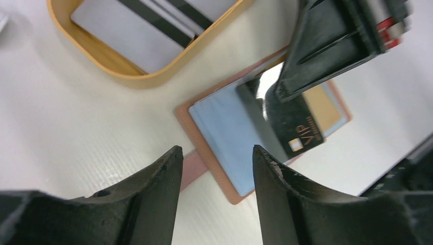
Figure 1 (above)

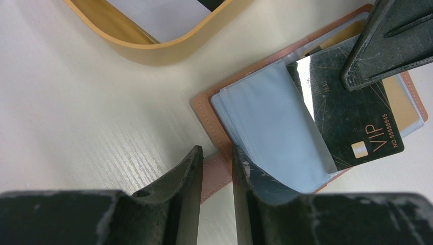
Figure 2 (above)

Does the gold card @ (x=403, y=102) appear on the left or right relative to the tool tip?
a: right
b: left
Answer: a
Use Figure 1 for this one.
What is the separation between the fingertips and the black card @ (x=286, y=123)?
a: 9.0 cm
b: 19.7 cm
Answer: a
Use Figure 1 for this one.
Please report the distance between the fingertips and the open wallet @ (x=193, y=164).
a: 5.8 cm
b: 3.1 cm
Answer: a
